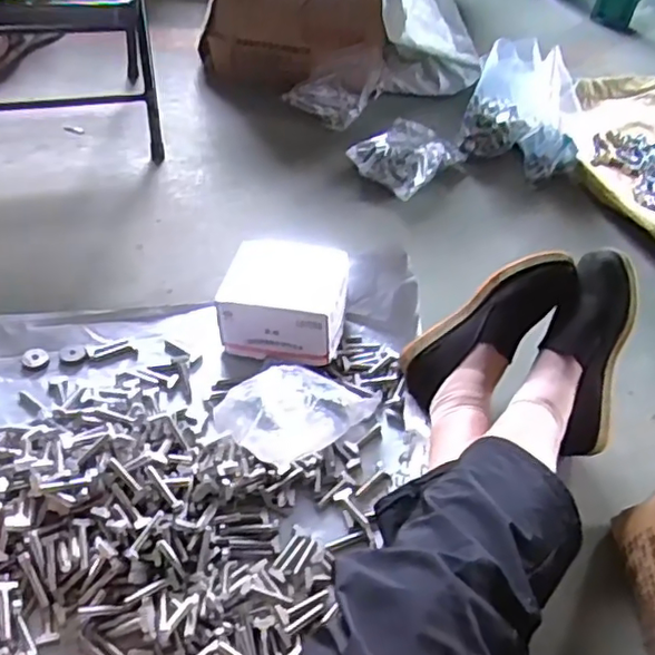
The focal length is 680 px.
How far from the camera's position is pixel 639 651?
0.69 meters

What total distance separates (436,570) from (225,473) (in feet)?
1.10

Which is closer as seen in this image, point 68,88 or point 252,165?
point 252,165

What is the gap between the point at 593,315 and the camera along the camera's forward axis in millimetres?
772

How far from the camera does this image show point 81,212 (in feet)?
3.52

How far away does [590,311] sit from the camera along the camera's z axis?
2.540 ft

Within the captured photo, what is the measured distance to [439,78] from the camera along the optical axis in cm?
142.8

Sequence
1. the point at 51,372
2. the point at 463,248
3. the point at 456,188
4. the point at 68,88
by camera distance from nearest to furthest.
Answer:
the point at 51,372 < the point at 463,248 < the point at 456,188 < the point at 68,88

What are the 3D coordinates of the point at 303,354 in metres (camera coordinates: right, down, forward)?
(-0.031, 0.035, 0.867)

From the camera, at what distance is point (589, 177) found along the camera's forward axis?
1.23 m

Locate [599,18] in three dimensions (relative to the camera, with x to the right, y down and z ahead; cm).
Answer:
(71.6, -81.2, 178.4)

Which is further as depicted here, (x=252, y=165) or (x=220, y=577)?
(x=252, y=165)

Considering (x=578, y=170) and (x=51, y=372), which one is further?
(x=578, y=170)

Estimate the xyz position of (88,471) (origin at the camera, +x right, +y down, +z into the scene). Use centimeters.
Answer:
(-24.8, 15.0, 70.4)

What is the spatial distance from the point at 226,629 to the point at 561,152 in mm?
1003

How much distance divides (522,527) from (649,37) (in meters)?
1.67

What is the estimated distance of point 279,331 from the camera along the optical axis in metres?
0.85

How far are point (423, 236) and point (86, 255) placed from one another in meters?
0.53

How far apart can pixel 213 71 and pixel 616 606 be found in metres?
1.20

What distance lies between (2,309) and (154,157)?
1.399ft

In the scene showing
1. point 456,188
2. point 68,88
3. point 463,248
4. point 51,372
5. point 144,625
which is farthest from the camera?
point 68,88

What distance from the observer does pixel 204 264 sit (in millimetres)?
1022

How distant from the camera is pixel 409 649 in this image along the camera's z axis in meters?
0.41
